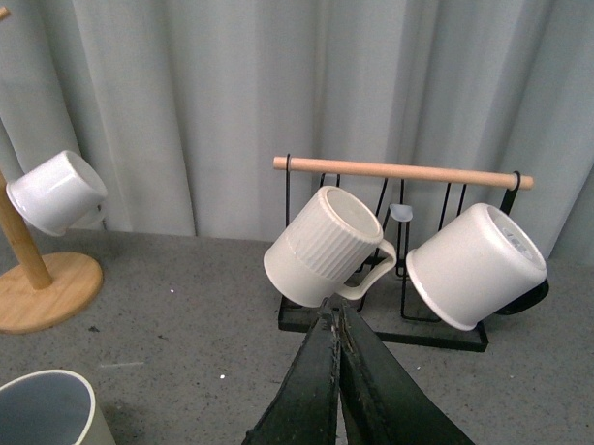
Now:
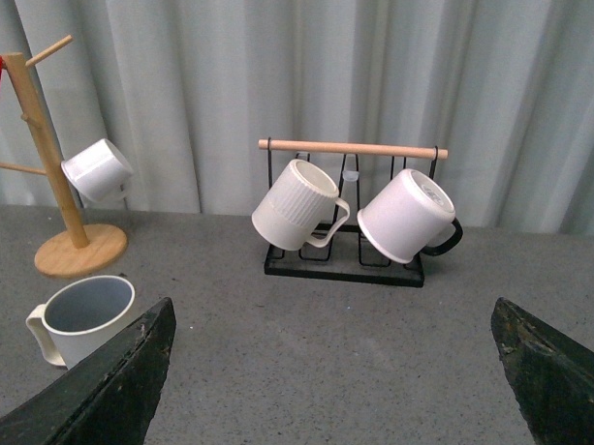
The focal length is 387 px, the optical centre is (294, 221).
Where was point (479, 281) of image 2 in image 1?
[555, 341]
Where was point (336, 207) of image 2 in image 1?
[377, 250]
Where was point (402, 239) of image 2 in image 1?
[471, 302]
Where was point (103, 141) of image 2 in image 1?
[63, 155]
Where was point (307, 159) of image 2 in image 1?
[337, 181]
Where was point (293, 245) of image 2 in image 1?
[319, 300]
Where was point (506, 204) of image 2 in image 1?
[570, 230]
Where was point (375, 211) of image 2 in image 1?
[434, 262]
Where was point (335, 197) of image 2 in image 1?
[379, 241]
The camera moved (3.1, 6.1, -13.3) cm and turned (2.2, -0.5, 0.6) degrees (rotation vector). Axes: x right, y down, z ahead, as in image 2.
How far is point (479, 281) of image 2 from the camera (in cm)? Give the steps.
In image 1: (555, 341)
Lens distortion: small
Corrected for the turn = (555, 341) rotated by (-2.2, 0.5, -0.6) degrees = (565, 355)
Parallax in x = 565 − 479 = 86 px
Pixels from centre = 565 − 294 = 271 px
Depth = (focal length × move right − pixels from centre × move ahead) ÷ parallax = (387 × 3.1 − 271 × (-13.3)) ÷ 86 = (1199.7 − (-3604.3)) ÷ 86 = 4804 ÷ 86 = 55.9 cm
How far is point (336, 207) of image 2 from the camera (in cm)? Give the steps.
In image 1: (377, 250)
Lens distortion: small
Corrected for the turn = (377, 250) rotated by (-2.2, 0.5, -0.6) degrees = (381, 264)
Parallax in y = 264 − 207 = 57 px
Pixels from centre = 264 − 221 = 43 px
Depth = (focal length × move down − pixels from centre × move ahead) ÷ parallax = (387 × 6.1 − 43 × (-13.3)) ÷ 57 = (2360.7 − (-571.9)) ÷ 57 = 2932.6 ÷ 57 = 51.4 cm
